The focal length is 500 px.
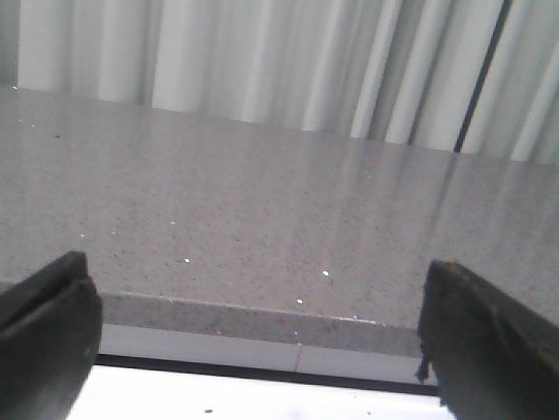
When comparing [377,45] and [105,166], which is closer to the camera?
[105,166]

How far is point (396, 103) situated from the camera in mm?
1122

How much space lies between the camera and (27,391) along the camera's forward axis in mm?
81

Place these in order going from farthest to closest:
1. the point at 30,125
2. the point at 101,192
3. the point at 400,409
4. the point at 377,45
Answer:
the point at 377,45 > the point at 30,125 > the point at 101,192 > the point at 400,409

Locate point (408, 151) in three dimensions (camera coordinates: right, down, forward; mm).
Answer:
(283, -129, 1110)

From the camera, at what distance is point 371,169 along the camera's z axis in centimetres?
95.5

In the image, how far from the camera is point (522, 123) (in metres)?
1.141

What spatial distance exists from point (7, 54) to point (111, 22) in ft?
0.807

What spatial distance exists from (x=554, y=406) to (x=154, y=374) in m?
0.527

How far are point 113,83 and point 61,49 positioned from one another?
0.122 m

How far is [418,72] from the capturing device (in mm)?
1081

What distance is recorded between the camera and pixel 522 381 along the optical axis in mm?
78

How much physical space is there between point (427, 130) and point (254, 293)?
0.766 meters

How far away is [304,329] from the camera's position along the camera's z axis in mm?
533

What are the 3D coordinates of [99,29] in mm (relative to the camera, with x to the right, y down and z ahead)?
(-366, -367, 1005)

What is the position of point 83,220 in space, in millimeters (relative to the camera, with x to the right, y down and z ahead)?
(-238, 12, 612)

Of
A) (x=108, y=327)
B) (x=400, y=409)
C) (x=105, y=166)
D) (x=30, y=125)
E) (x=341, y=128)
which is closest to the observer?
(x=108, y=327)

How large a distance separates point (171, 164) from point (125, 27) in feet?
1.268

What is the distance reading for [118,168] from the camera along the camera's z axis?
762 mm

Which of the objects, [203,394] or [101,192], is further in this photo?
[101,192]

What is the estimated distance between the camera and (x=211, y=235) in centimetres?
63.4

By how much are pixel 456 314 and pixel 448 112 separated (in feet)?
3.646
